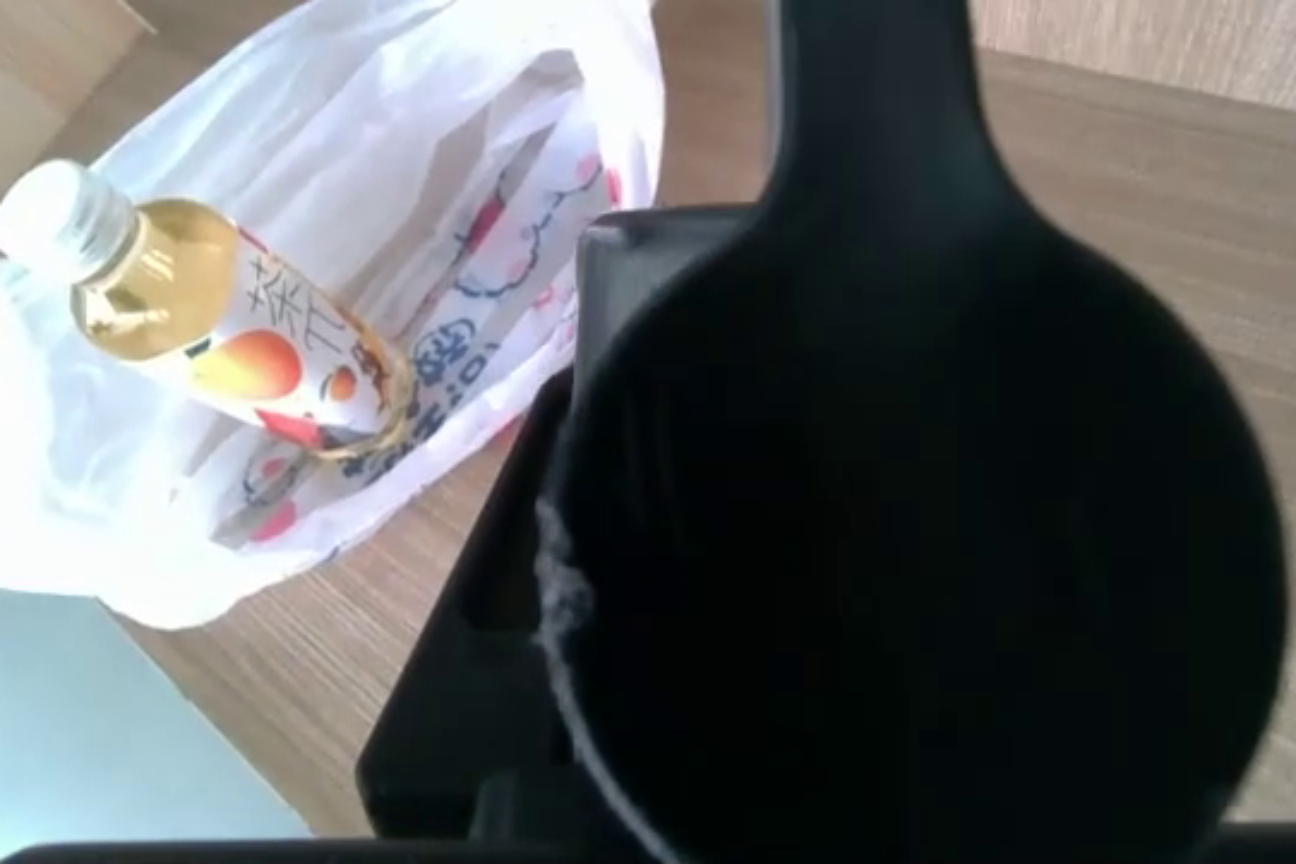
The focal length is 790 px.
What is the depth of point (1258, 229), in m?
0.321
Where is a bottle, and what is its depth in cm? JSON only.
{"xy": [188, 301], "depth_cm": 29.1}
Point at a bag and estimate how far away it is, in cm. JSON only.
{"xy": [414, 135], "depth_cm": 42.4}
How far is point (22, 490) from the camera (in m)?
0.327
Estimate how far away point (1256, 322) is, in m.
0.307
